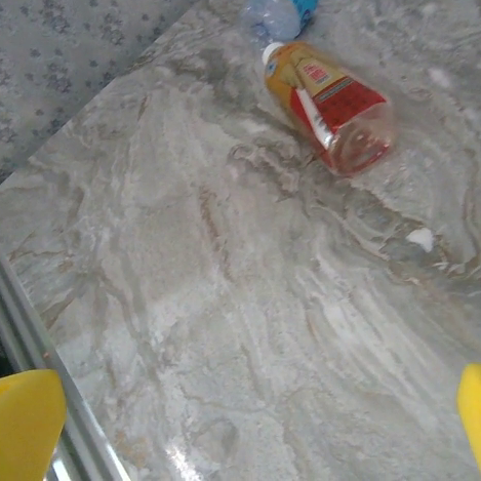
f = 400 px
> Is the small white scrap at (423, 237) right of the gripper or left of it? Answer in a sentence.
The small white scrap at (423, 237) is positioned to the gripper's right.
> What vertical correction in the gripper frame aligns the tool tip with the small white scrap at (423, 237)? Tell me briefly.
The gripper should go 0.064 metres down.
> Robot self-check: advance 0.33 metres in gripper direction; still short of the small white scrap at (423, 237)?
no
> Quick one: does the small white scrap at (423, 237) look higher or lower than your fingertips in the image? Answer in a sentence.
The small white scrap at (423, 237) is higher in the image.
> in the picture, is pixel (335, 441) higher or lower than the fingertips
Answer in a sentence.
In the picture, pixel (335, 441) appears lower than the fingertips.
